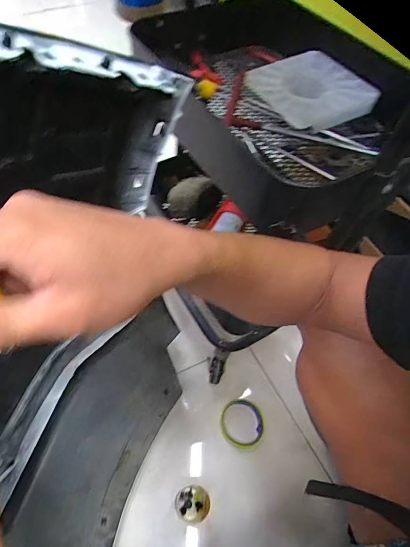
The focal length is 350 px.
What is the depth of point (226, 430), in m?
0.703
